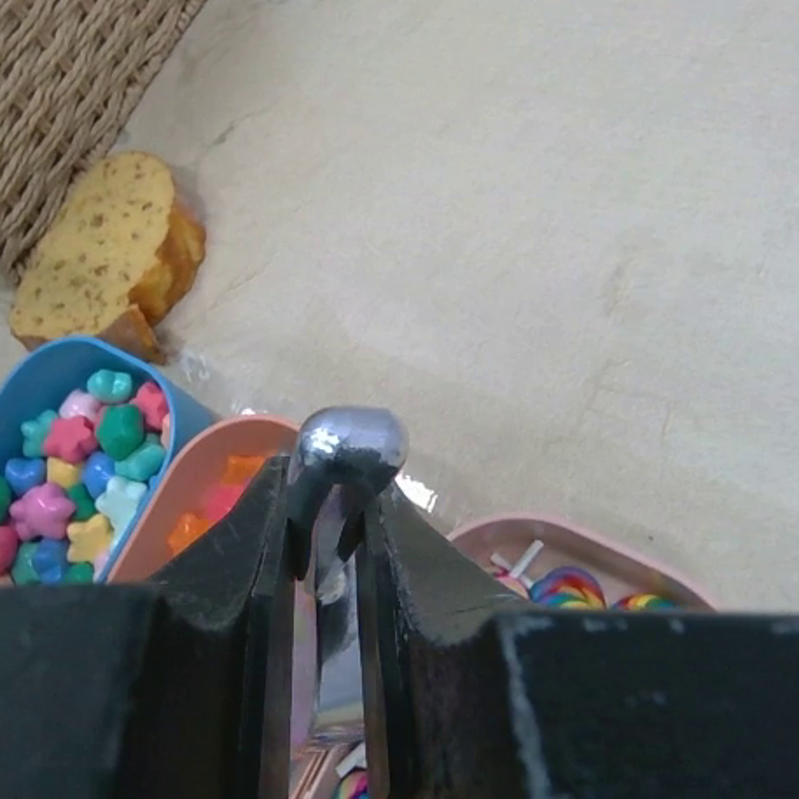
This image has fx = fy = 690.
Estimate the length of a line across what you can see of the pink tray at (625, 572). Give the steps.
Actual size ≈ 6.9 cm
Edges: (463, 525), (704, 593)
Size in pixels = √((704 - 463)² + (593 - 525)²) = 250 px
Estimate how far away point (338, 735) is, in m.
0.149
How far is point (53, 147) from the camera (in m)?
0.367
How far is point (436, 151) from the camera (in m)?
0.324
